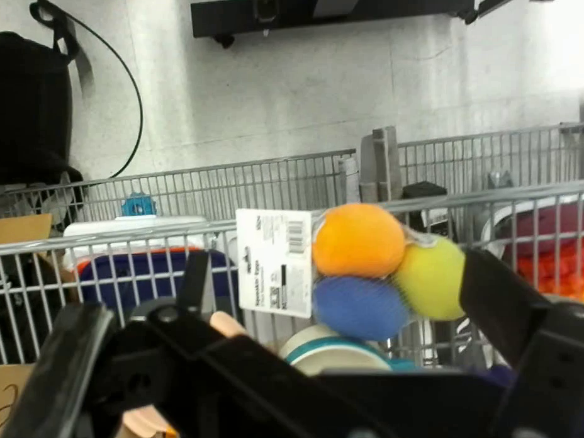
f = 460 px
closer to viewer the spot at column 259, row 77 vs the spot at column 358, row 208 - the spot at column 358, row 208
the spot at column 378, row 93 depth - 114 cm
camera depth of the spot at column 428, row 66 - 113 cm
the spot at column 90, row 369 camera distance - 9 cm
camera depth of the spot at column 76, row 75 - 111 cm
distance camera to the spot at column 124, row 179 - 108 cm
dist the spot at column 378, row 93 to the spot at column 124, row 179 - 65 cm
